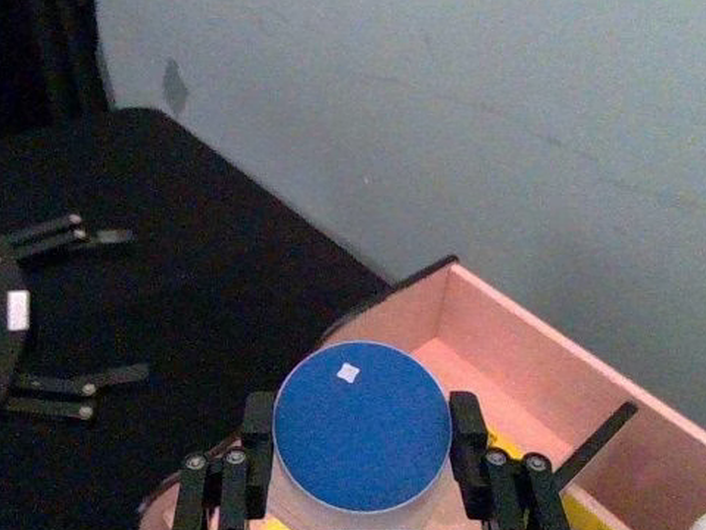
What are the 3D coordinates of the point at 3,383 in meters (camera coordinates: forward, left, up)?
(0.249, 0.152, -0.052)

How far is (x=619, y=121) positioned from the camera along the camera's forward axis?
30.1 centimetres

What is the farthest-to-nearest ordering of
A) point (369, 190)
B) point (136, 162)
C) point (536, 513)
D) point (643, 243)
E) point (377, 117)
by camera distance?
point (136, 162) → point (369, 190) → point (377, 117) → point (643, 243) → point (536, 513)

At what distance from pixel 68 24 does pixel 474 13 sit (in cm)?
64.0

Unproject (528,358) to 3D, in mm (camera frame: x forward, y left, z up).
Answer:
(288, -85, -45)

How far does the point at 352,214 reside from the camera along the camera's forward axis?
0.516 m

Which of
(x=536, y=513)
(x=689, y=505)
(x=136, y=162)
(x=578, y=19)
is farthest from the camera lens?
(x=136, y=162)

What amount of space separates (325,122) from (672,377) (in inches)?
12.47

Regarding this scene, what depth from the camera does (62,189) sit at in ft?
1.918

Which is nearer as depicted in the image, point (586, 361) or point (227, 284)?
point (586, 361)

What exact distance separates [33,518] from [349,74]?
0.361 m

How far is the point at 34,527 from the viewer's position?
0.326 meters

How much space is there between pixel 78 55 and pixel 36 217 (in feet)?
1.160

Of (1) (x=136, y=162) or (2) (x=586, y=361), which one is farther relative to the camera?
(1) (x=136, y=162)

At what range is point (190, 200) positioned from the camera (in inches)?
22.90

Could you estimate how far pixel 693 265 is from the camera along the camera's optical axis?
305 mm

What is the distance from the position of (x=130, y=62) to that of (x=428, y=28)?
0.544 meters

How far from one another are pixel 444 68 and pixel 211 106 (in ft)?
1.141

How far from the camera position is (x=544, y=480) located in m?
0.134

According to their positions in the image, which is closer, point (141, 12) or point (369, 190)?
point (369, 190)

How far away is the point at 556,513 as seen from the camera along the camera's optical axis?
126 millimetres

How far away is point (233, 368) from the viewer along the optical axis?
1.394 ft

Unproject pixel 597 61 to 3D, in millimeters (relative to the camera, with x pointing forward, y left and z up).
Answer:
(296, -126, 105)
